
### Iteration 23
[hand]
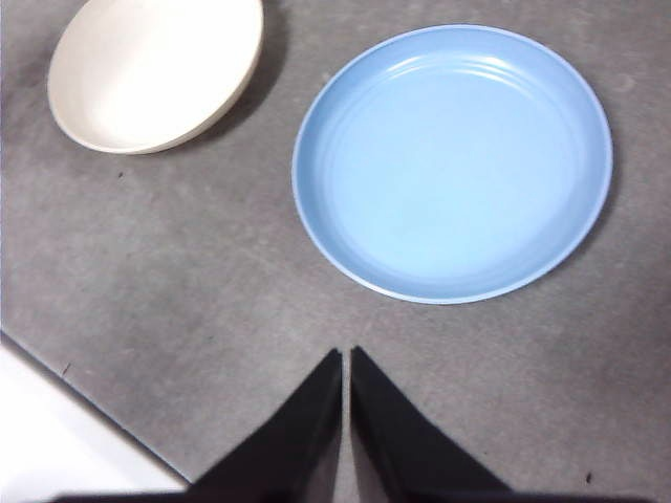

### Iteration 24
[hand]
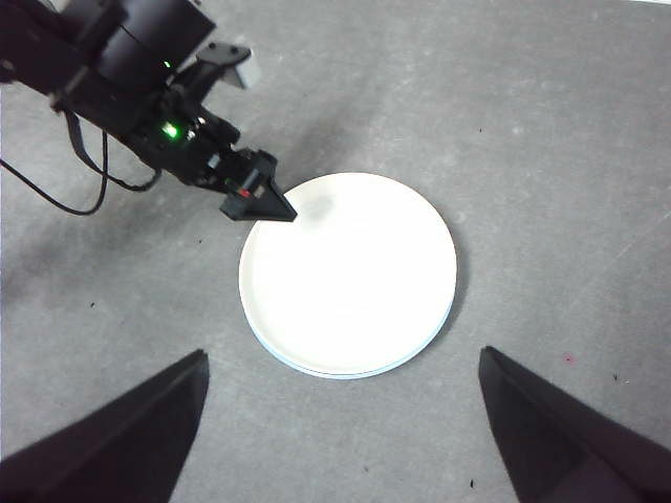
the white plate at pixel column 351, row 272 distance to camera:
46cm
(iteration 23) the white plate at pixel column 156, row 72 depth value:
41cm
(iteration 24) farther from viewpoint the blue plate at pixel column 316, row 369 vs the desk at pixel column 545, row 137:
The desk
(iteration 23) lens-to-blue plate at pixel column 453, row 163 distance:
32cm
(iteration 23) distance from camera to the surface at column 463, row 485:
7cm
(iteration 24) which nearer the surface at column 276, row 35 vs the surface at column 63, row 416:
The surface at column 63, row 416
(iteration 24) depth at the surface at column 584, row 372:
39cm
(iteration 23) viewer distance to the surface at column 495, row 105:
33cm
